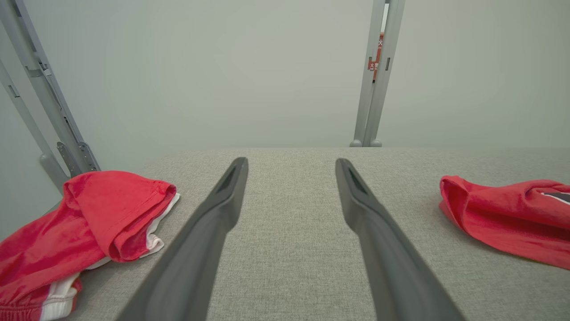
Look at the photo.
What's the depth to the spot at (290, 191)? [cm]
30.2 centimeters

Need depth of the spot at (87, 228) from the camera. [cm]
22.0 centimeters

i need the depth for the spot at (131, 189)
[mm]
259 millimeters

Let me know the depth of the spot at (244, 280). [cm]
19.9 centimeters

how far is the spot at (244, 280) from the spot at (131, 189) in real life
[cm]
17.6 centimeters

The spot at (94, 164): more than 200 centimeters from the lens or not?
No

